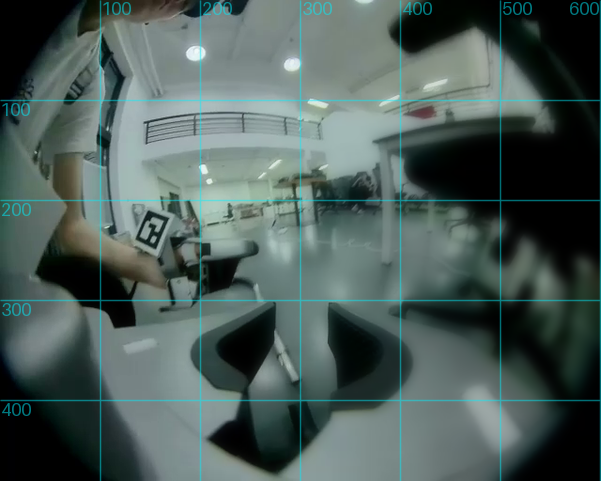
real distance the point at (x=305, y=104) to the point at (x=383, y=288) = 8.14 meters
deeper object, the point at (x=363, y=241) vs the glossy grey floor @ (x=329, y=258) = the point at (x=363, y=241)
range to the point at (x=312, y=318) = 0.48 meters
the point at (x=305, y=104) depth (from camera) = 5.39 meters
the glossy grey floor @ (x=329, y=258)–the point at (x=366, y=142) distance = 4.03 meters
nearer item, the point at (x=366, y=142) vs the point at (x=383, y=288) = the point at (x=383, y=288)
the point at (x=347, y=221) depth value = 2.31 meters
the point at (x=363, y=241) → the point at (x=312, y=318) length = 0.95 meters
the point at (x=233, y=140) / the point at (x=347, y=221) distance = 3.94 meters
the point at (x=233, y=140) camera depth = 3.49 meters
